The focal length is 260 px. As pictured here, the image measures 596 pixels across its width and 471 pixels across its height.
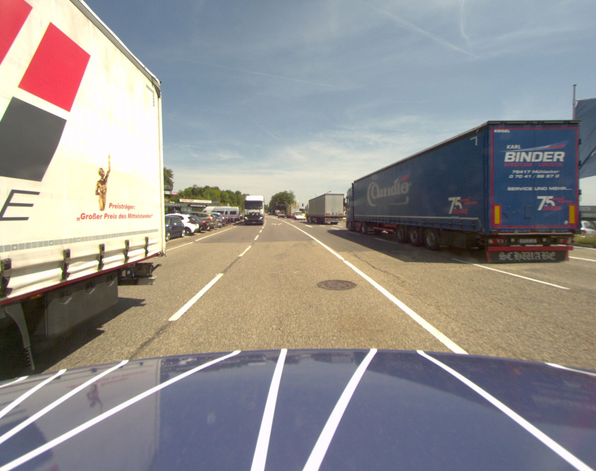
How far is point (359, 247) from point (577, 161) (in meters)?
6.84

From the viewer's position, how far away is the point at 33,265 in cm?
220

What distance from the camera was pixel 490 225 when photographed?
7594 mm

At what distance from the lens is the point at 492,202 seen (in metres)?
7.46

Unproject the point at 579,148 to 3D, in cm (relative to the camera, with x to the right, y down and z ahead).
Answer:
(713, -223, 701)

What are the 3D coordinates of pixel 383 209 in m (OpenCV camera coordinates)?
(4.72, -1.50, 15.11)

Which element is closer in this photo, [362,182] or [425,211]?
[425,211]

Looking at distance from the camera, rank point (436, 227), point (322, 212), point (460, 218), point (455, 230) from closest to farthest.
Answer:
point (460, 218) → point (455, 230) → point (436, 227) → point (322, 212)

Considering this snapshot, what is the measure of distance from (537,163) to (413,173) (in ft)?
15.8

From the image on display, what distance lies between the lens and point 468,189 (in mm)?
8292

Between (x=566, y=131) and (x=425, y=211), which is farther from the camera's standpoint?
(x=425, y=211)

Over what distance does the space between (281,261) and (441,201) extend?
6091 mm

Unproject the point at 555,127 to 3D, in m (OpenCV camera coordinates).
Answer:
(6.52, -2.77, 6.94)

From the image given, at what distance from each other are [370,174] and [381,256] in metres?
8.98

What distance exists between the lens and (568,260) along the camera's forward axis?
294 inches

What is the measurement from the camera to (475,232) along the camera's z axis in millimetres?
9065

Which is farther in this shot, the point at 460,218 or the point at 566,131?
the point at 460,218

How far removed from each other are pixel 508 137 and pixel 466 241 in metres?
3.23

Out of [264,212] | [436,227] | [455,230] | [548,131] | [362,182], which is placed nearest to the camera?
[548,131]

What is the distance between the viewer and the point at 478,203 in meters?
7.96

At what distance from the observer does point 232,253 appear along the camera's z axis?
11.2m

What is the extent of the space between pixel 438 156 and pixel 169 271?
9.97 meters

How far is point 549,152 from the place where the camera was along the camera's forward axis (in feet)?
22.9
